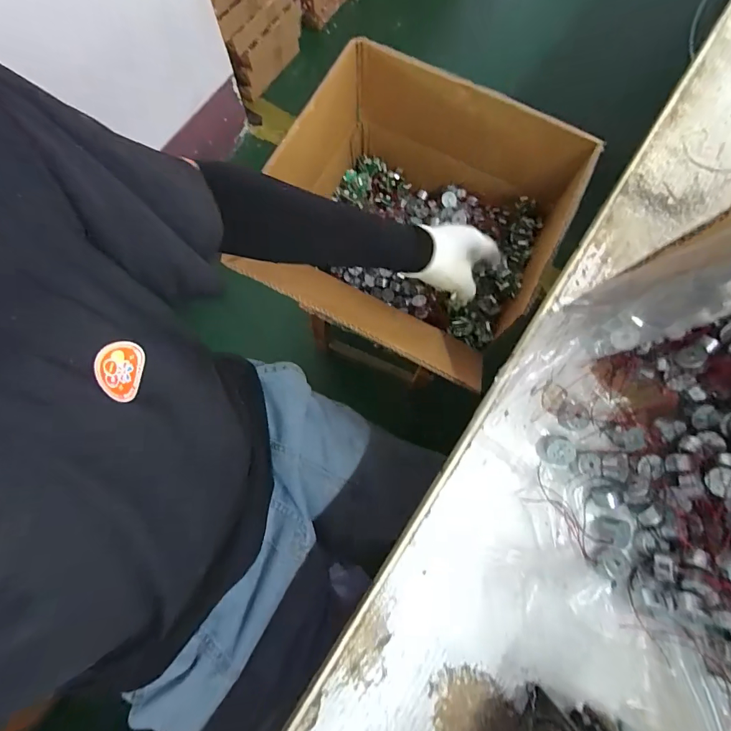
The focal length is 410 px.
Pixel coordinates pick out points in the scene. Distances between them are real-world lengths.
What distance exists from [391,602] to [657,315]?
0.349 m

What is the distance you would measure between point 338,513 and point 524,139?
1.804 ft

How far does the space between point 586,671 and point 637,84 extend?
1.911 meters

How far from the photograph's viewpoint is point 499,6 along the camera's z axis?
1.659 metres

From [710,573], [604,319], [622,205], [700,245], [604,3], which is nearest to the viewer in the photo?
[700,245]

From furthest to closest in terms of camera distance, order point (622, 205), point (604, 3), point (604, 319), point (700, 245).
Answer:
point (604, 3)
point (622, 205)
point (604, 319)
point (700, 245)

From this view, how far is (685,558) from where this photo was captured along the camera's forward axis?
1.095 feet

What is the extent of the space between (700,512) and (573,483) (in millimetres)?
95

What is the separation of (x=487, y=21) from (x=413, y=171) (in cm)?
155.5

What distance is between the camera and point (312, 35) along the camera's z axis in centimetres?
124.9

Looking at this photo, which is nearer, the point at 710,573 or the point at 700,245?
the point at 700,245

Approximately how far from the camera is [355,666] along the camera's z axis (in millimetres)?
335

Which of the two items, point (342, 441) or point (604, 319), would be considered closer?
point (604, 319)

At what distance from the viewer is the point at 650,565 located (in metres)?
0.352

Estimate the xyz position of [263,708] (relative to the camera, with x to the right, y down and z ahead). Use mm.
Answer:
(-108, 362, 431)

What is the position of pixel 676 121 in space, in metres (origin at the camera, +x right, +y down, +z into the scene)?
(0.351, -0.276, 0.461)

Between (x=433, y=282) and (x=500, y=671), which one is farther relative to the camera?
(x=433, y=282)

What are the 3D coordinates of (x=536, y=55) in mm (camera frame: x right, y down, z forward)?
(695, -1262, 1662)

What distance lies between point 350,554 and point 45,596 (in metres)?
0.325

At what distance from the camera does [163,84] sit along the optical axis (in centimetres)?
85.3

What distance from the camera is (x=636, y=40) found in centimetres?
143.3

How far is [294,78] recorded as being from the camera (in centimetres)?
124.5

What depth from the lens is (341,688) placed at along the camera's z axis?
0.332 meters
